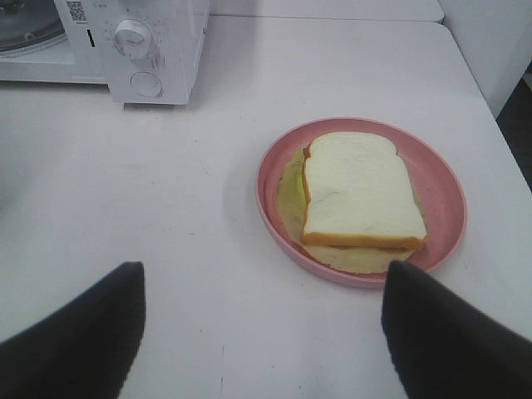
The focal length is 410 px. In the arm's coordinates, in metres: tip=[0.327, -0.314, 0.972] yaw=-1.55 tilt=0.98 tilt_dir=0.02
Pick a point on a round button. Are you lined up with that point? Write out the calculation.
Round button: at (146, 85)
Going straight down, the gripper lands: below the image
Error right in the image ≈ -0.131 m
Error up in the image ≈ 0.339 m
Image right, in the arm's axes = (cos(yaw), sin(yaw)) = (cos(-1.55), sin(-1.55)) = (0.021, -1.000)
Image up, in the arm's axes = (-sin(yaw), cos(yaw)) = (1.000, 0.021)
Move = error right · image right + error up · image up = -0.131 · (0.021, -1.000) + 0.339 · (1.000, 0.021) = (0.336, 0.138) m
New position = tip + move = (0.327, -0.314) + (0.336, 0.138) = (0.663, -0.176) m
Length of the move = √(0.336² + 0.138²) = 0.363 m
Lined up (within 0.02 m)? 0.363 ≥ 0.02, so no
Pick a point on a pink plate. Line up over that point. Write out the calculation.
Pink plate: at (436, 184)
Going straight down, the gripper lands: below the image
Error right in the image ≈ 0.195 m
Error up in the image ≈ 0.215 m
Image right, in the arm's axes = (cos(yaw), sin(yaw)) = (cos(-1.55), sin(-1.55)) = (0.021, -1.000)
Image up, in the arm's axes = (-sin(yaw), cos(yaw)) = (1.000, 0.021)
Move = error right · image right + error up · image up = 0.195 · (0.021, -1.000) + 0.215 · (1.000, 0.021) = (0.219, -0.190) m
New position = tip + move = (0.327, -0.314) + (0.219, -0.190) = (0.546, -0.504) m
Length of the move = √(0.219² + (-0.190)²) = 0.290 m
Lined up before moving (within 0.02 m)? 0.290 ≥ 0.02, so no
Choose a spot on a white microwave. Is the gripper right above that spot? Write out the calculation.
White microwave: at (134, 46)
Going straight down, the gripper lands: below the image
Error right in the image ≈ -0.129 m
Error up in the image ≈ 0.327 m
Image right, in the arm's axes = (cos(yaw), sin(yaw)) = (cos(-1.55), sin(-1.55)) = (0.021, -1.000)
Image up, in the arm's axes = (-sin(yaw), cos(yaw)) = (1.000, 0.021)
Move = error right · image right + error up · image up = -0.129 · (0.021, -1.000) + 0.327 · (1.000, 0.021) = (0.324, 0.136) m
New position = tip + move = (0.327, -0.314) + (0.324, 0.136) = (0.651, -0.178) m
Length of the move = √(0.324² + 0.136²) = 0.351 m
Lined up (within 0.02 m)? 0.351 ≥ 0.02, so no
